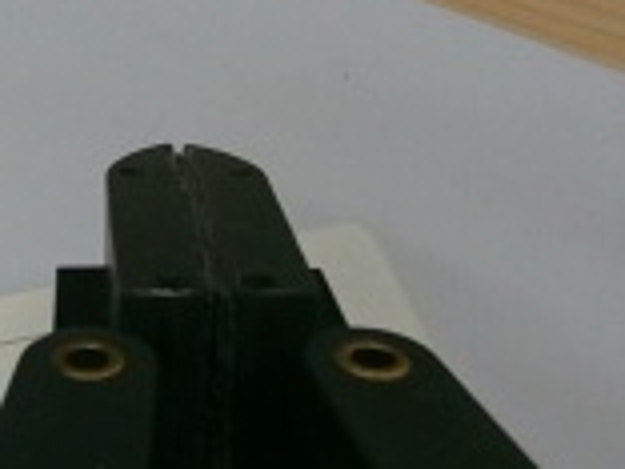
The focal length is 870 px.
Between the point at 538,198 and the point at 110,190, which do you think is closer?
the point at 110,190

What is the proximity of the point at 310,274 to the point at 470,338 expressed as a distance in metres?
0.088

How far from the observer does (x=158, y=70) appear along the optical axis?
19.2 cm

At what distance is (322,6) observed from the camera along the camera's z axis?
21.2 cm

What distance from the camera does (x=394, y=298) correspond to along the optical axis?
0.453 ft

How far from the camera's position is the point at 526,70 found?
209mm

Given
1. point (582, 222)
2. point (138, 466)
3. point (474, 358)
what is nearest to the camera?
point (138, 466)

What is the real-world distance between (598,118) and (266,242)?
134 millimetres

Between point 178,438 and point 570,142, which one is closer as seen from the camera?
point 178,438

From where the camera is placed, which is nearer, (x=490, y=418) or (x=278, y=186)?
(x=490, y=418)

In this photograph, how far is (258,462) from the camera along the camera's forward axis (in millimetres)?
83

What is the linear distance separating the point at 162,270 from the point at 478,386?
0.302 ft

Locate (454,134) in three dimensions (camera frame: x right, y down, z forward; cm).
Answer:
(2.9, -2.1, 19.4)

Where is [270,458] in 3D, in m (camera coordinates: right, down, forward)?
(-0.004, 0.021, 0.083)

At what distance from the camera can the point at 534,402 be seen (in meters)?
0.161

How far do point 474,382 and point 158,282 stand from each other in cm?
9.3

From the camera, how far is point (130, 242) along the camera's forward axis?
0.281 feet

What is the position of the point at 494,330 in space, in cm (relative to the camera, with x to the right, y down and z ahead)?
(3.1, 1.7, 16.7)

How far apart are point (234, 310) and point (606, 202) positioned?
128mm

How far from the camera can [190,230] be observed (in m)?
0.089

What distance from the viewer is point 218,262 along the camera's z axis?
8.4 cm

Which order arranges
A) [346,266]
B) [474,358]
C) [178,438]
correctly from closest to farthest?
[178,438], [346,266], [474,358]

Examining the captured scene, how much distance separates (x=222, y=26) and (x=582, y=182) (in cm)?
8.3
